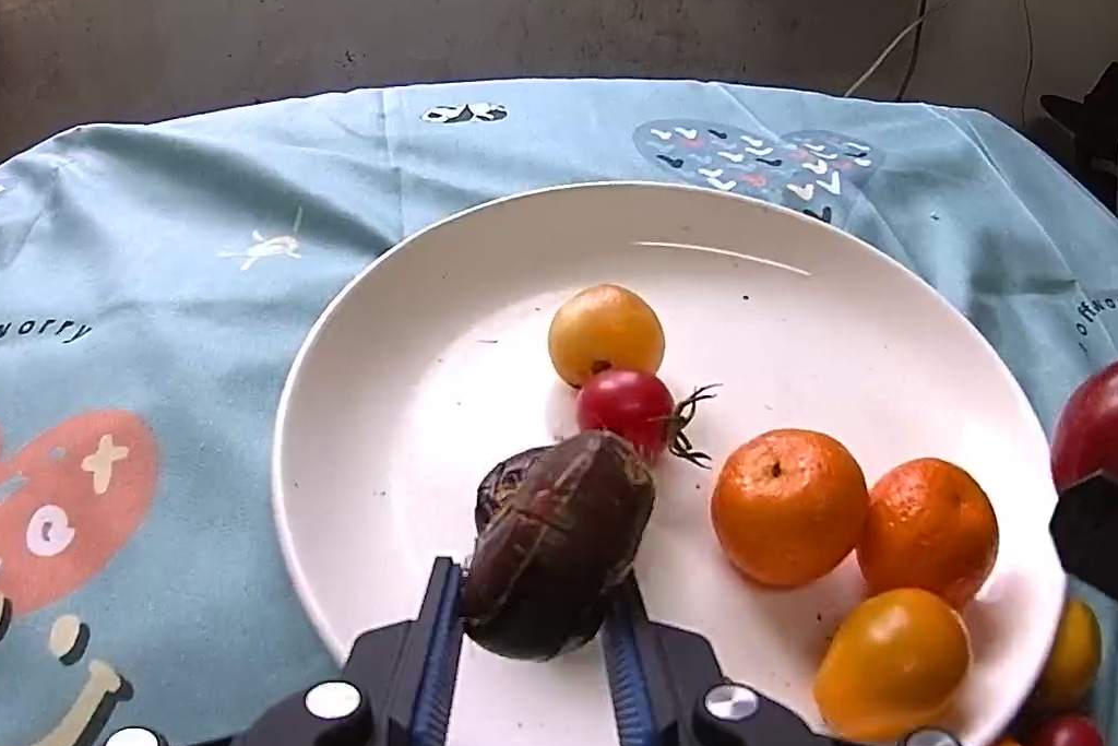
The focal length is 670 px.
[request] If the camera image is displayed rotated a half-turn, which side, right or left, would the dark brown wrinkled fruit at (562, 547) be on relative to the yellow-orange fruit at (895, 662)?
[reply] Right
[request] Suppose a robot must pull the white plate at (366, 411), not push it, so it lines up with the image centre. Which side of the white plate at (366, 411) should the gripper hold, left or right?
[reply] Right
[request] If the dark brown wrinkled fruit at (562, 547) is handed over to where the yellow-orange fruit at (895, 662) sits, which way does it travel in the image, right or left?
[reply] Right
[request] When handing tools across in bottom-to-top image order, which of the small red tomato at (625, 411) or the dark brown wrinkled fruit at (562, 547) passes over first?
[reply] The dark brown wrinkled fruit
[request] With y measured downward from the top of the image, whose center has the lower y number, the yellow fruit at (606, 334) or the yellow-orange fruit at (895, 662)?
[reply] The yellow fruit
